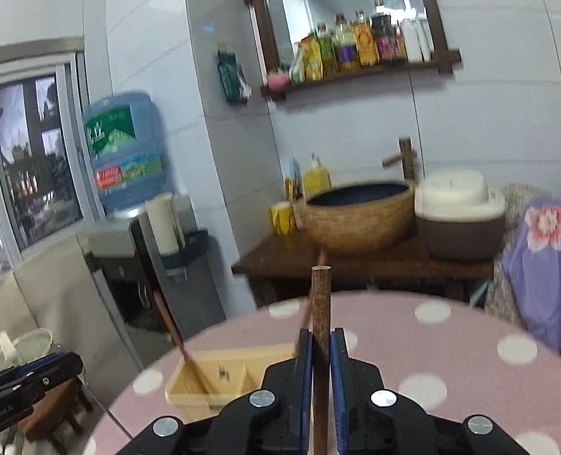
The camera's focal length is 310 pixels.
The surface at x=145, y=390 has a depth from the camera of 50.0 centimetres.
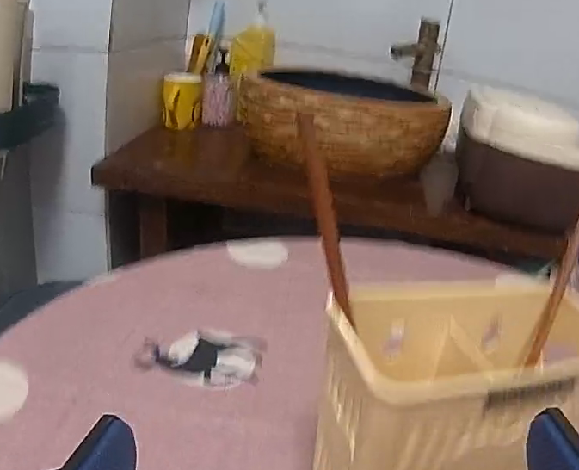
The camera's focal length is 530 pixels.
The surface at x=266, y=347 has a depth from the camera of 44.6 centimetres.
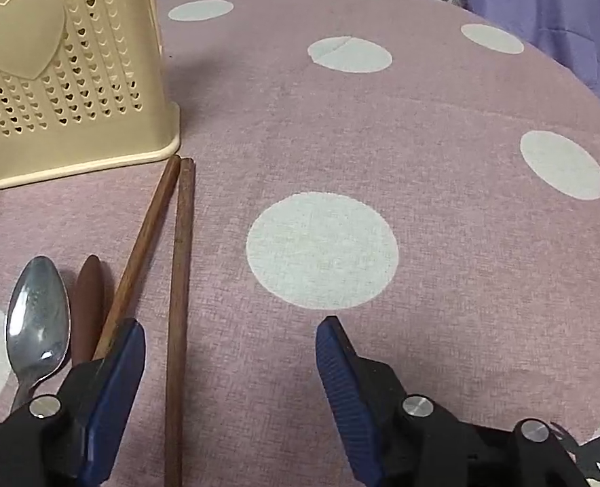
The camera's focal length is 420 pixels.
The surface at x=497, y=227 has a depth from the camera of 20.6 centimetres.
